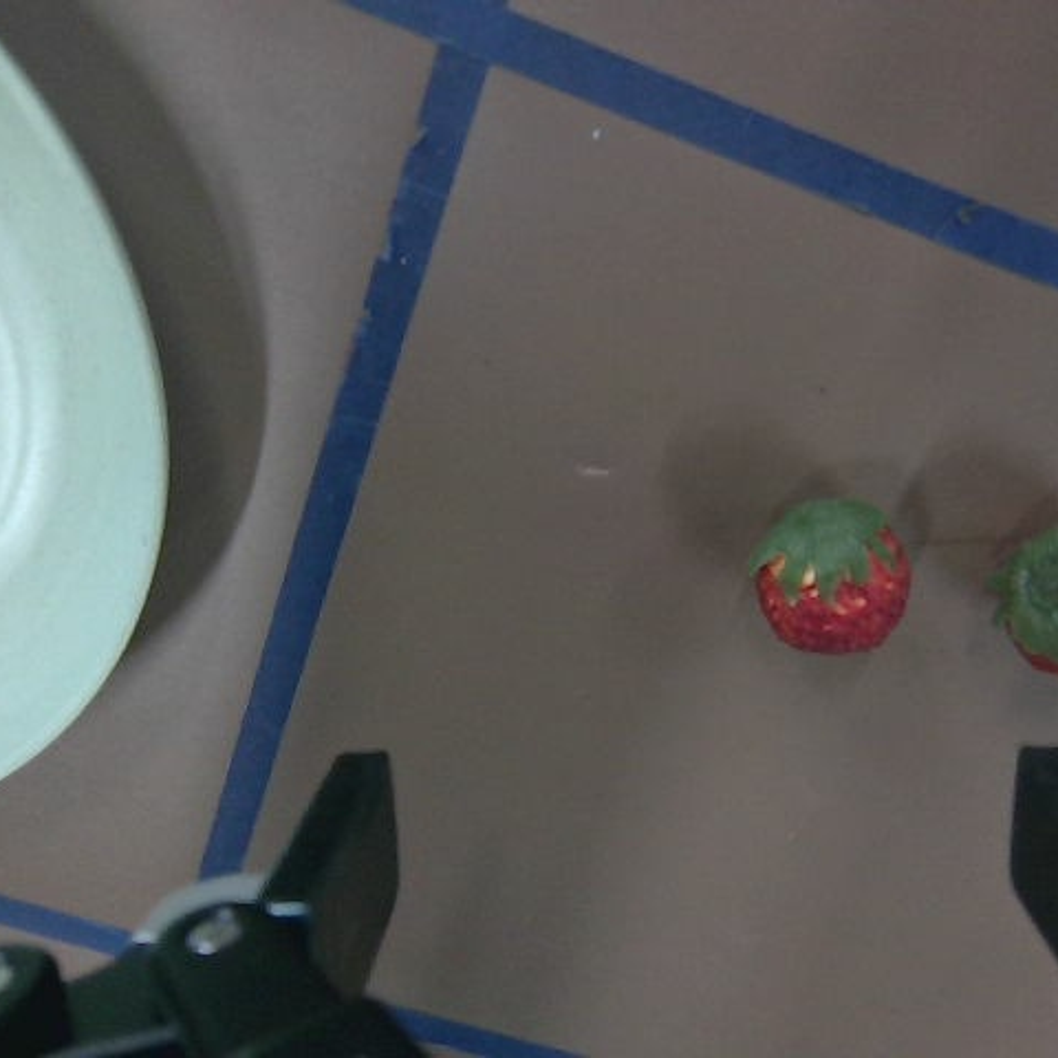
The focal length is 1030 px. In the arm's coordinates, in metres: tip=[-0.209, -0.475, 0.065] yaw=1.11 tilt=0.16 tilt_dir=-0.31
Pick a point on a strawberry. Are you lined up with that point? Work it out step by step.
Strawberry: pixel (832, 567)
Going straight down, the gripper lands at: (677, 582)
Gap right in the picture ≈ 0.029 m
Gap up in the picture ≈ 0.013 m
Picture right, in the arm's axes = (cos(yaw), sin(yaw)) = (cos(1.11), sin(1.11)) = (0.445, 0.896)
Picture up, in the arm's axes = (-sin(yaw), cos(yaw)) = (-0.896, 0.445)
Move = gap right × picture right + gap up × picture up = 0.029 × (0.445, 0.896) + 0.013 × (-0.896, 0.445) = (0.001, 0.032) m
Goal = tip + move = (-0.209, -0.475) + (0.001, 0.032) = (-0.208, -0.443) m
Length of the move = √(0.001² + 0.032²) = 0.032 m
Lined up (within 0.02 m)? 0.032 ≥ 0.02, so no
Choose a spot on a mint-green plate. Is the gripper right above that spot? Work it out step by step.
Mint-green plate: pixel (31, 391)
Going straight down, the gripper lands at: (677, 582)
Gap right in the picture ≈ -0.126 m
Gap up in the picture ≈ 0.049 m
Picture right, in the arm's axes = (cos(yaw), sin(yaw)) = (cos(1.11), sin(1.11)) = (0.445, 0.896)
Picture up, in the arm's axes = (-sin(yaw), cos(yaw)) = (-0.896, 0.445)
Move = gap right × picture right + gap up × picture up = -0.126 × (0.445, 0.896) + 0.049 × (-0.896, 0.445) = (-0.100, -0.091) m
Goal = tip + move = (-0.209, -0.475) + (-0.100, -0.091) = (-0.309, -0.566) m
Length of the move = √((-0.100)² + (-0.091)²) = 0.135 m
Lined up (within 0.02 m)? 0.135 ≥ 0.02, so no
